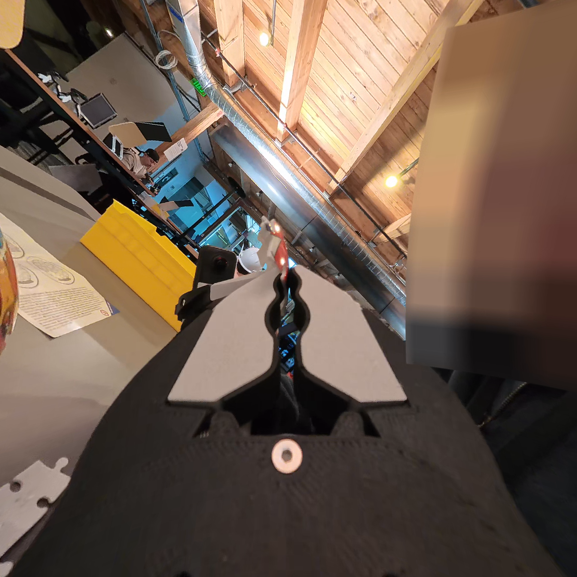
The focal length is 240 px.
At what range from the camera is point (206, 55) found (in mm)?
3801

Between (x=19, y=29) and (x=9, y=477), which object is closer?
(x=9, y=477)

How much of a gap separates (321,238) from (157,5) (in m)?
4.43

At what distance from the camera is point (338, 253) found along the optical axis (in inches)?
177.52

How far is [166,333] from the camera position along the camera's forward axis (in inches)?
17.67

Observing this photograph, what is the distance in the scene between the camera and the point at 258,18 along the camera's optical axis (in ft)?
9.90

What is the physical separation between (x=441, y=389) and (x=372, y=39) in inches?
135.14

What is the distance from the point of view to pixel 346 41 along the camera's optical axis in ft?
8.27

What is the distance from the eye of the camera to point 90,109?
8.209 feet

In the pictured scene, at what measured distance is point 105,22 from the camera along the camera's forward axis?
485.6cm

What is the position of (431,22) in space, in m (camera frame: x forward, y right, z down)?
(1.984, 1.171, -2.181)

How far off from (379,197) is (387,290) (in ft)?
5.44

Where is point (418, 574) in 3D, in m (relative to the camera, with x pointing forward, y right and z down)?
(0.036, 0.019, 0.043)

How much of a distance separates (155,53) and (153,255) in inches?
247.65

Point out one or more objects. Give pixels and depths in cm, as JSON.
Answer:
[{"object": "yellow bin", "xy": [140, 256], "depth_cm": 47.6}, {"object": "instruction sheet", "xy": [59, 293], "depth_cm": 29.1}]

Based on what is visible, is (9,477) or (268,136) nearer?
(9,477)

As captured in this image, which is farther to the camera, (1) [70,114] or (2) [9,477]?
(1) [70,114]

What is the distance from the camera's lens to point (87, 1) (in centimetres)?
473.8
